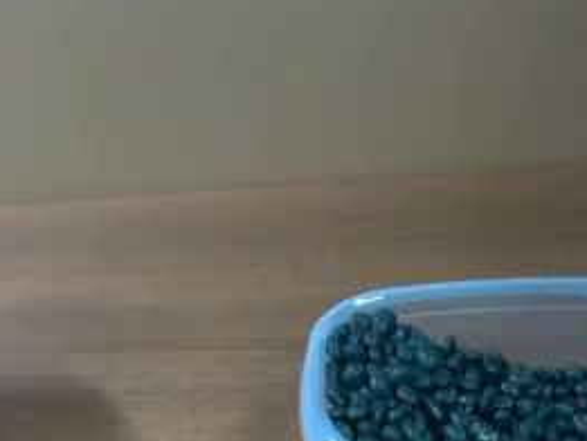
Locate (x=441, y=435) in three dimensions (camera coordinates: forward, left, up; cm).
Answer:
(27.5, -5.4, -7.9)

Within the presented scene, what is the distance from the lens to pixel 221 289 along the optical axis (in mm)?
494

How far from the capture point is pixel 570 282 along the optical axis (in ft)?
1.09

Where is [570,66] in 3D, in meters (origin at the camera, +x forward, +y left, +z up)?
(0.588, -0.217, 0.122)

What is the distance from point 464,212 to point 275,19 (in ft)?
0.69

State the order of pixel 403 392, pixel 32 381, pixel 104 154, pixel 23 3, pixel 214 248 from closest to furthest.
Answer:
pixel 403 392
pixel 32 381
pixel 214 248
pixel 23 3
pixel 104 154

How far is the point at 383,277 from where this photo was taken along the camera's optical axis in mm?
488

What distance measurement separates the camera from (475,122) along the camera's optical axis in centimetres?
61.1

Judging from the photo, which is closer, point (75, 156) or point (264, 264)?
point (264, 264)

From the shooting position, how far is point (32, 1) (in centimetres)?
58.1

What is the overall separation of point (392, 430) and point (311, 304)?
0.661ft

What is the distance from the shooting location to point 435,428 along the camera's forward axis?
0.906 ft

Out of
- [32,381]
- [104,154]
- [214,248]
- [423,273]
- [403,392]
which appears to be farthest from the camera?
[104,154]

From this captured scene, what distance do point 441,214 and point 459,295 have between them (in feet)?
0.75

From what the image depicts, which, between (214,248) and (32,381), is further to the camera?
(214,248)

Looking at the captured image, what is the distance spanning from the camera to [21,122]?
628mm

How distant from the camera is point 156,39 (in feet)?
1.94

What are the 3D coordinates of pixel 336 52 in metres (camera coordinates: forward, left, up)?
(0.590, -0.033, 0.136)

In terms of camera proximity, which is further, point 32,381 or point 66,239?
point 66,239

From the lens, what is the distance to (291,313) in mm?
460

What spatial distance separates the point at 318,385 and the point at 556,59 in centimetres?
40.7

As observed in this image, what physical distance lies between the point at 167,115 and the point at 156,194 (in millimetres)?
72

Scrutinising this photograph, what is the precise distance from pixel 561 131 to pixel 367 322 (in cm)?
36.6
